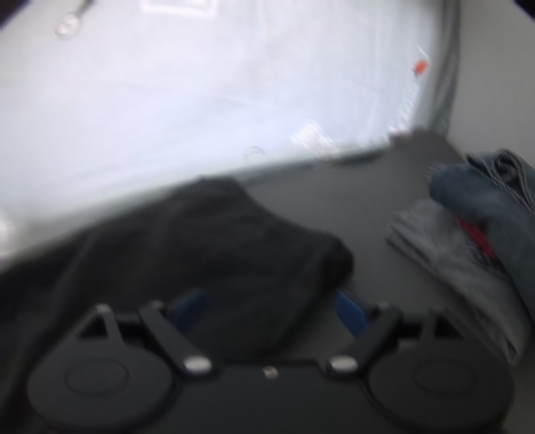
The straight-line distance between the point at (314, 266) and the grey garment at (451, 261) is 15.5 centimeters.
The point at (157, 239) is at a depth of 26.8 centimeters.
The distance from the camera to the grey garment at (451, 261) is 22.0 centimeters.
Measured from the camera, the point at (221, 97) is 26.1 centimeters away.
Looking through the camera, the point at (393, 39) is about 29.9 centimeters away.
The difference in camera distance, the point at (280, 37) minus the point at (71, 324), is 5.9 centimeters.
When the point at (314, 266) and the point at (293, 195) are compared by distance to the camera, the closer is the point at (314, 266).
